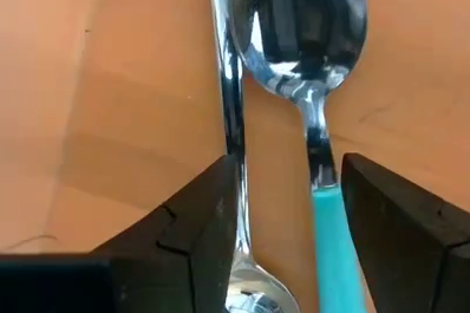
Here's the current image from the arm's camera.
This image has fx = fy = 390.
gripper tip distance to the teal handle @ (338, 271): 4 cm
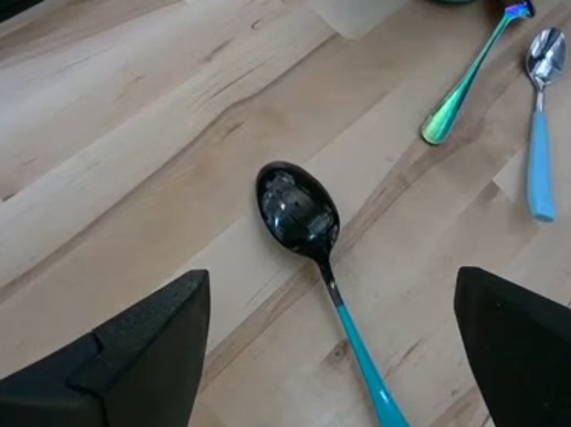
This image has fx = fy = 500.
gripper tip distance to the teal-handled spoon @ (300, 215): 17 cm
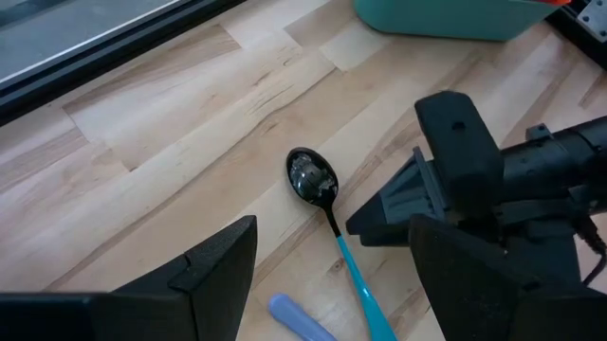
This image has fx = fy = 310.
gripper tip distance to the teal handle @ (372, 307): 18 cm
